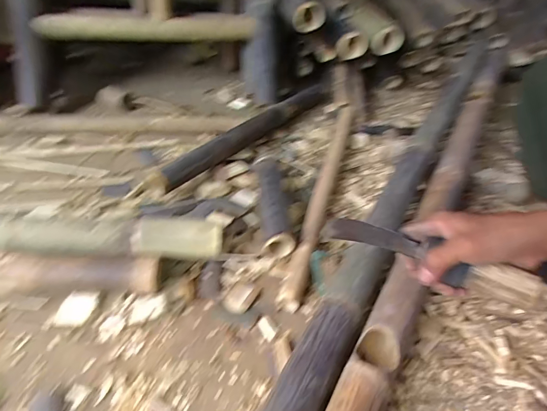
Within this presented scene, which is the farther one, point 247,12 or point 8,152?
point 247,12

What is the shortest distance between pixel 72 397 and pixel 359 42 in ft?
3.182

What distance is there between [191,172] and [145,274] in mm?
279

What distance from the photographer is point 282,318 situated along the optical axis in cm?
57.2

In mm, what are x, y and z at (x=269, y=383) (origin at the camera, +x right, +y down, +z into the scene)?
(-6, 253, 496)

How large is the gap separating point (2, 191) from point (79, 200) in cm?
15.8

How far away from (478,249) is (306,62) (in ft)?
3.042

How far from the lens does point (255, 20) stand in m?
1.008

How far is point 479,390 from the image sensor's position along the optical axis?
502 mm

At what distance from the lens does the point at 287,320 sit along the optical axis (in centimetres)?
57.1

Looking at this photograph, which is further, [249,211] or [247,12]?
[247,12]

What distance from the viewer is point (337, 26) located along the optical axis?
1.067 m

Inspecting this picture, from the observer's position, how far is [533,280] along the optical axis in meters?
0.342

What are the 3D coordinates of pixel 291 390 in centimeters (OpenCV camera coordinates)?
(2.1, 22.4, 42.2)

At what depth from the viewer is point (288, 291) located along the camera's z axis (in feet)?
1.879

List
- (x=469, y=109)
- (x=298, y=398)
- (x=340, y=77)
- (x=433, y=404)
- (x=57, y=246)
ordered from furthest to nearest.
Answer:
(x=340, y=77)
(x=469, y=109)
(x=57, y=246)
(x=433, y=404)
(x=298, y=398)

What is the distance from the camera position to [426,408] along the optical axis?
1.572 feet

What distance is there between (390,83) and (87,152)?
36.98 inches

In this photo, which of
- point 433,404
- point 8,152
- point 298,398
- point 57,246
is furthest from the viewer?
point 8,152

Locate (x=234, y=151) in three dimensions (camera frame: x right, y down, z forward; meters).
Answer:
(-0.095, -0.132, 0.851)

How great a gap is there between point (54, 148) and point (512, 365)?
1018mm

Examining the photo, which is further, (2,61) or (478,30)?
(478,30)

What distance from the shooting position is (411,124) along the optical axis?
102.0 cm
